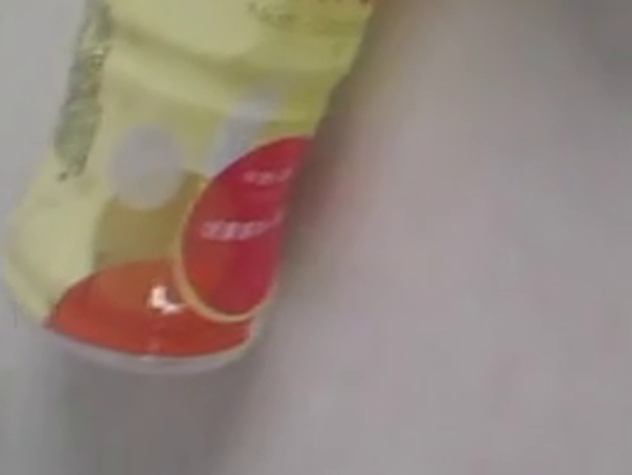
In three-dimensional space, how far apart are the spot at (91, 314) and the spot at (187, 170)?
0.038 m.

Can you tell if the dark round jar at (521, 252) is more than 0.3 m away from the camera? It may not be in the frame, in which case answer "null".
null

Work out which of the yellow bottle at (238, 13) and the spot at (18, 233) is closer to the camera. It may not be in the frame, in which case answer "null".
The yellow bottle at (238, 13).

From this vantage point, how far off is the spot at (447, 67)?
0.293 m.

